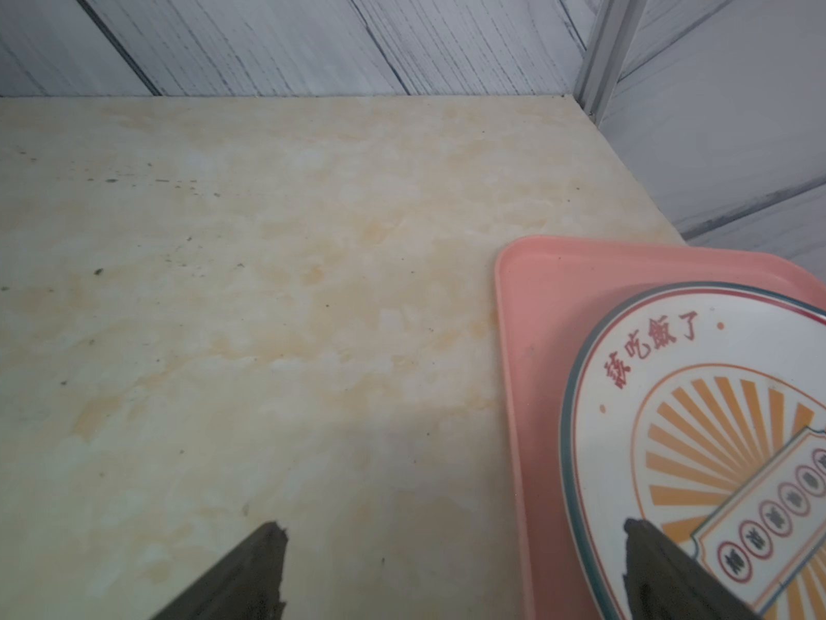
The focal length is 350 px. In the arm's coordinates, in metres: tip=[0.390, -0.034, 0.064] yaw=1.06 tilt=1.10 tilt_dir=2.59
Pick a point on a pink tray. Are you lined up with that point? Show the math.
Pink tray: at (536, 300)
Going straight down, the gripper lands at: (448, 551)
Gap right in the picture ~ 0.048 m
Gap up in the picture ~ 0.119 m
Picture right, in the arm's axes = (cos(yaw), sin(yaw)) = (cos(1.06), sin(1.06)) = (0.489, 0.872)
Picture up, in the arm's axes = (-sin(yaw), cos(yaw)) = (-0.872, 0.489)
Move = gap right * picture right + gap up * picture up = 0.048 * (0.489, 0.872) + 0.119 * (-0.872, 0.489) = (-0.080, 0.100) m
Target = tip + move = (0.390, -0.034) + (-0.080, 0.100) = (0.310, 0.066) m
Length of the move = sqrt((-0.080)**2 + 0.100**2) = 0.128 m
Lined up (within 0.02 m)? 0.128 >= 0.02, so no
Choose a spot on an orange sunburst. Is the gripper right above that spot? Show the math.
Orange sunburst: at (720, 408)
Going straight down, the gripper lands at: (448, 551)
Gap right in the picture ~ 0.127 m
Gap up in the picture ~ 0.055 m
Picture right, in the arm's axes = (cos(yaw), sin(yaw)) = (cos(1.06), sin(1.06)) = (0.489, 0.872)
Picture up, in the arm's axes = (-sin(yaw), cos(yaw)) = (-0.872, 0.489)
Move = gap right * picture right + gap up * picture up = 0.127 * (0.489, 0.872) + 0.055 * (-0.872, 0.489) = (0.014, 0.138) m
Target = tip + move = (0.390, -0.034) + (0.014, 0.138) = (0.404, 0.104) m
Length of the move = sqrt(0.014**2 + 0.138**2) = 0.139 m
Lined up (within 0.02 m)? 0.139 >= 0.02, so no
